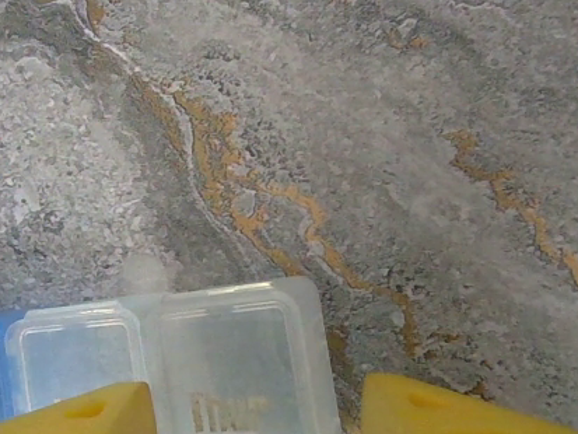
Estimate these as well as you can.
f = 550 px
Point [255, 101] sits 0.111 m from the camera.
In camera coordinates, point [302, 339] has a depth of 0.088 m.
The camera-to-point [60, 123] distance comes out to 0.121 m.
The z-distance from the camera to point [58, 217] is 0.123 m.
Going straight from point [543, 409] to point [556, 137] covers 0.048 m.
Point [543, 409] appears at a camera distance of 0.102 m.
